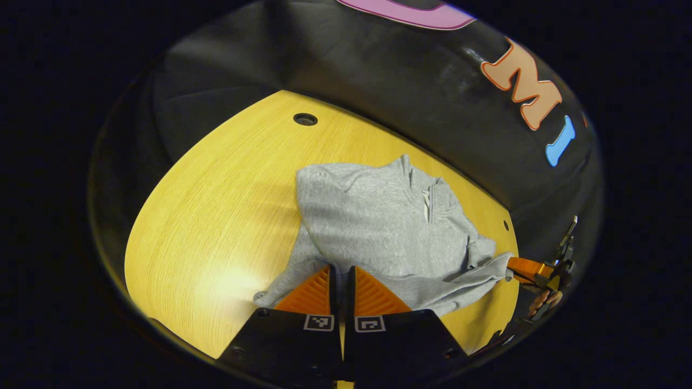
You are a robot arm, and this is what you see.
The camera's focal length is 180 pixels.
The vector from the yellow wooden table at (227,216) to the grey zip-collar sweatshirt at (378,216) has a length of 206 mm.
Given the grey zip-collar sweatshirt at (378,216) and the yellow wooden table at (227,216), the farther one from the lens is the grey zip-collar sweatshirt.
The z-distance from the camera to the spot at (270,207) is 212 mm.
The distance between the lens and the spot at (431,316) is 59 mm.
Measured from the camera, the farther of the spot at (227,287) and the spot at (277,120) is the spot at (277,120).
Taking depth into account, the spot at (277,120) and the spot at (227,287) are 351 mm apart.
